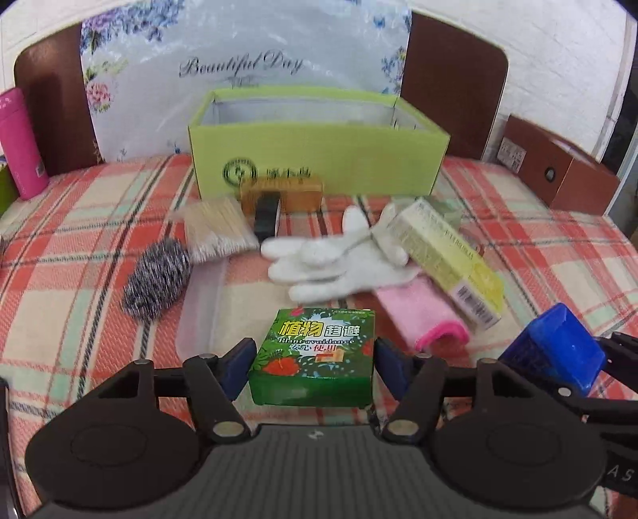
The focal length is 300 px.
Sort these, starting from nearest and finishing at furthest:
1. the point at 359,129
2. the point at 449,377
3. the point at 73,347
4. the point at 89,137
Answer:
the point at 449,377 → the point at 73,347 → the point at 359,129 → the point at 89,137

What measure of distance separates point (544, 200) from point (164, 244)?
0.56 m

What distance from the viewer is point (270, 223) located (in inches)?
9.98

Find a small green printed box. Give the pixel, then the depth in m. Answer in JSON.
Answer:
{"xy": [314, 353], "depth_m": 0.127}

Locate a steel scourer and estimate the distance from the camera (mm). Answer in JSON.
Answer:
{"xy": [158, 277], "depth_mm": 188}

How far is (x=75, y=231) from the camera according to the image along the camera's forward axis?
253 mm

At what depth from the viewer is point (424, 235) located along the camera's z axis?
21.4 cm

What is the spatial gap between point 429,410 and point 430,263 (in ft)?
0.55

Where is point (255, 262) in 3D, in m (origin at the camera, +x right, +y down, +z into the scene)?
(-0.051, -0.006, 0.250)

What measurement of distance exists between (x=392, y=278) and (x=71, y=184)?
46.0 cm

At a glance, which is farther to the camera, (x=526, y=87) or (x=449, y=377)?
(x=526, y=87)

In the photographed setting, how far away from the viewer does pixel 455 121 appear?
1.406 feet

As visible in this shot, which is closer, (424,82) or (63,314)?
(63,314)

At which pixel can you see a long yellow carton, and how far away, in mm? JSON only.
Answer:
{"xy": [446, 263], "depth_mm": 210}

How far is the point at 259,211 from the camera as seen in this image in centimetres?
25.6

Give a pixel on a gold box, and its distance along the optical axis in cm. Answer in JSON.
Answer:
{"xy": [283, 191], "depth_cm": 28.5}

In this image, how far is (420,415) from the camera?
0.212 feet

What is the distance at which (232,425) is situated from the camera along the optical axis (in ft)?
0.20

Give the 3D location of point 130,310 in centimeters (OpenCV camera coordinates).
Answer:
(-12.8, 2.8, 17.6)

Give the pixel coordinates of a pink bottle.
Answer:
(22, 144)

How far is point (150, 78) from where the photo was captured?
0.30m

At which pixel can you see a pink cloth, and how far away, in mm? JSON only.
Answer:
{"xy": [419, 315], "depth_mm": 194}

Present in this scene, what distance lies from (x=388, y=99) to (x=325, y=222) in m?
0.25
